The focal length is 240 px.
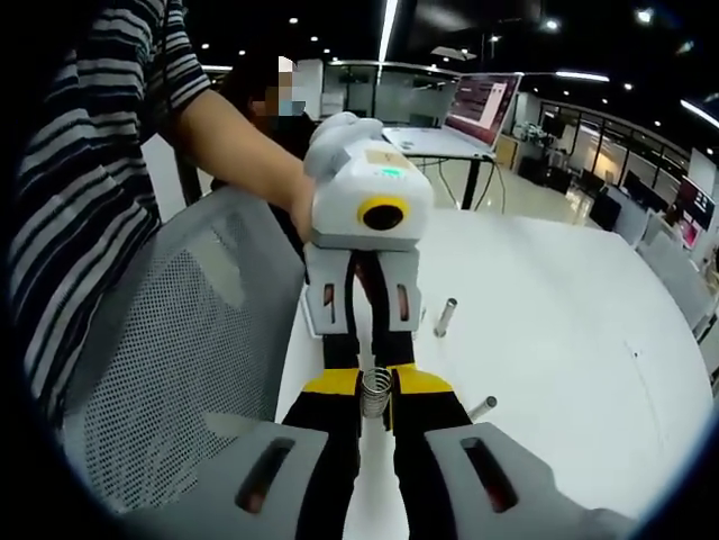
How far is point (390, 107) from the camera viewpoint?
423.6cm

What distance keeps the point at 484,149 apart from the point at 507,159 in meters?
4.493

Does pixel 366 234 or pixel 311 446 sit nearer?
pixel 311 446

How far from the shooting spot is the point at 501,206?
2.598m

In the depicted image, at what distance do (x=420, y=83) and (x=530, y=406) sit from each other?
18.264ft

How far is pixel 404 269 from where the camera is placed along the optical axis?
169mm

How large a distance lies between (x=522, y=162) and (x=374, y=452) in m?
5.113

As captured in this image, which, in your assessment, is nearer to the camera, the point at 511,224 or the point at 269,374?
the point at 269,374

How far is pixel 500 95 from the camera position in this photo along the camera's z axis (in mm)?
427

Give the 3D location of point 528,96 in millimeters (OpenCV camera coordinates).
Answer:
(3488, -3722, 3276)

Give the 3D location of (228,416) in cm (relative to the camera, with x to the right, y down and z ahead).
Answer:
(-13.8, 14.8, 17.0)

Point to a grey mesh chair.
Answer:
(157, 338)

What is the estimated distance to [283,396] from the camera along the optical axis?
208mm

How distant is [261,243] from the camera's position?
0.290 meters

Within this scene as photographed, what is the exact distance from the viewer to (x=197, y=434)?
134 mm

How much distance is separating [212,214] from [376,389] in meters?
0.243

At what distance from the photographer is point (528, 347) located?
0.254 metres

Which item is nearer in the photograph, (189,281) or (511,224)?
(189,281)
